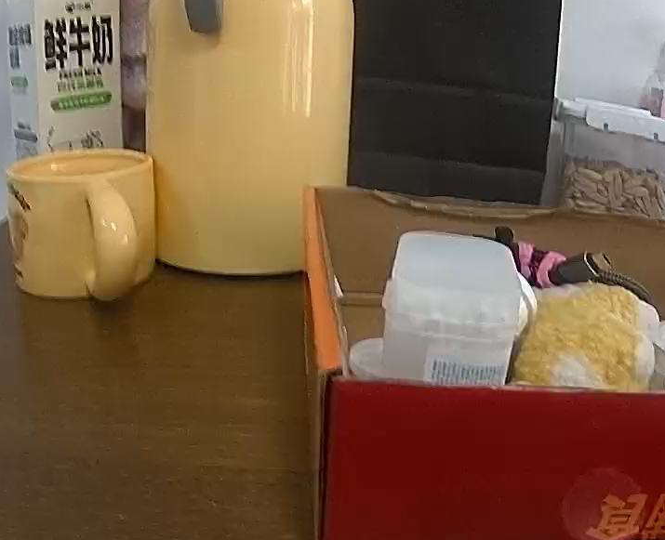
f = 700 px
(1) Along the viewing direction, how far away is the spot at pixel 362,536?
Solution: 19.5 centimetres
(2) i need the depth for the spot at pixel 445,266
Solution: 23.4 centimetres
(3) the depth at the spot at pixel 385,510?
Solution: 19.2 centimetres
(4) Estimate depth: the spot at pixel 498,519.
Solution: 19.4 centimetres
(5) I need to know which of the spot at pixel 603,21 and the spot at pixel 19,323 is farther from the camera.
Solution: the spot at pixel 603,21
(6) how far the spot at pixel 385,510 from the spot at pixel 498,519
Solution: 3.5 centimetres
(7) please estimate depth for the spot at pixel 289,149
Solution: 43.3 centimetres
